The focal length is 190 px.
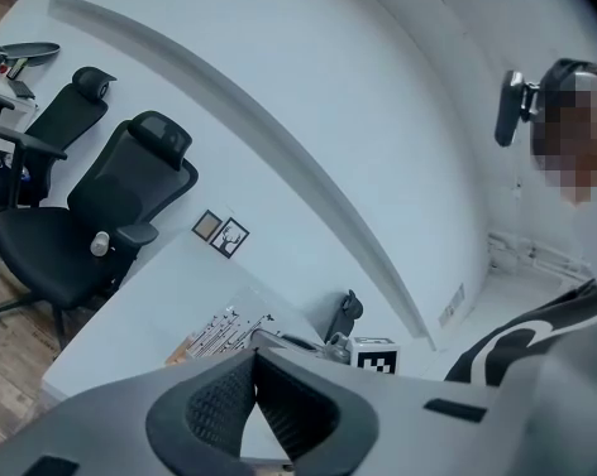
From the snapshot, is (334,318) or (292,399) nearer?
(292,399)

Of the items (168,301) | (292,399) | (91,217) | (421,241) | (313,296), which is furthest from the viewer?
(421,241)

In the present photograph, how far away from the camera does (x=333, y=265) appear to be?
4.338 feet

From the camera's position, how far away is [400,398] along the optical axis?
5.5 cm

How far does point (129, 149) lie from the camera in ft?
2.123

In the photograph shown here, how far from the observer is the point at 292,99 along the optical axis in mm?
886

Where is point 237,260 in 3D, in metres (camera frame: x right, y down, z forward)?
(-0.350, 0.129, 1.051)

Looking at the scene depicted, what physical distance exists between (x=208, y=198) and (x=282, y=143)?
510 millimetres

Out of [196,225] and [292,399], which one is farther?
[196,225]

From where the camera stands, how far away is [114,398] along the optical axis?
33 mm

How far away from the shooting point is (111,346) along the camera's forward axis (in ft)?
0.473

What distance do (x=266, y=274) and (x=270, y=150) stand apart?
722mm

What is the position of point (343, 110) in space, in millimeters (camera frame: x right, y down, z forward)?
(275, -721, 1015)

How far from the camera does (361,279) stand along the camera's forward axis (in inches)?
57.14

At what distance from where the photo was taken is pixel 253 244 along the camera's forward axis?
1079mm

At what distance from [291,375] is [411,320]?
2342mm

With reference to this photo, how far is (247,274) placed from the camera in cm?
104.2

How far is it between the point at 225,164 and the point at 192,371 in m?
1.046

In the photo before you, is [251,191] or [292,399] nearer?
[292,399]

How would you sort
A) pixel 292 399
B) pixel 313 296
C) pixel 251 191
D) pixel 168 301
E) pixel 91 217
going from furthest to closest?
1. pixel 313 296
2. pixel 251 191
3. pixel 91 217
4. pixel 168 301
5. pixel 292 399

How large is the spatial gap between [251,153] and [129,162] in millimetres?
617

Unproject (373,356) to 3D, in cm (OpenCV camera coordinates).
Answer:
(8.9, 12.8, 18.9)

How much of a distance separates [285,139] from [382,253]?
0.961m
